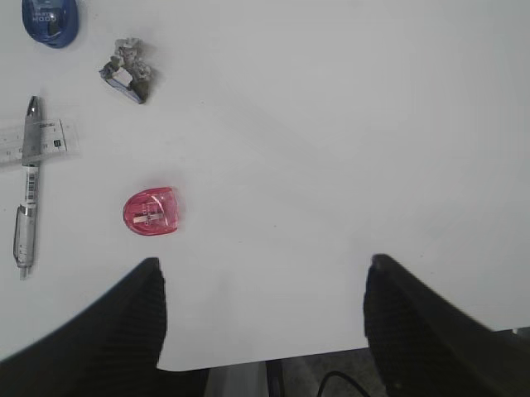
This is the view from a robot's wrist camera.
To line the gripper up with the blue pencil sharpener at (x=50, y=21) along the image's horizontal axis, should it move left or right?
Left

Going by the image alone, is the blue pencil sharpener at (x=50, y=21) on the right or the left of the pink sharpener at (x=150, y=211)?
Left

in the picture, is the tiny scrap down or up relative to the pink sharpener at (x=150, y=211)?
Up

